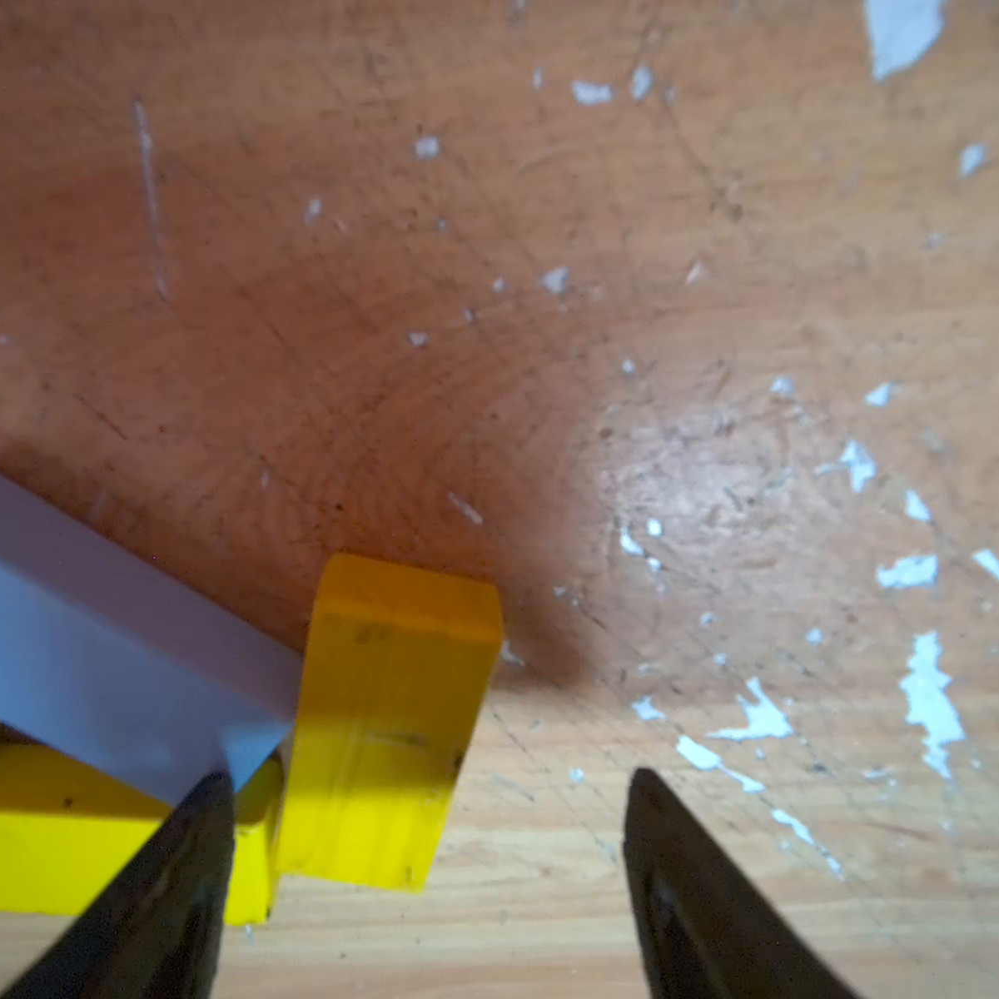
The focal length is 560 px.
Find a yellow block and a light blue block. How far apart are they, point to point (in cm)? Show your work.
Yellow block: pixel (405, 633), depth ≈ 8.3 cm
Light blue block: pixel (22, 615), depth ≈ 8.0 cm
Offset across the image ≈ 5.5 cm
Depth offset = 8.3 − 8.0 = 0.3 cm
Total distance = √(offset across the image² + depth offset²) = √(5.5² + 0.3²) = 5.5 cm
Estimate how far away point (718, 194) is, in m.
0.072
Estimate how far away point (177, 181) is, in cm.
7.1
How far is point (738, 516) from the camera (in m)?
0.090
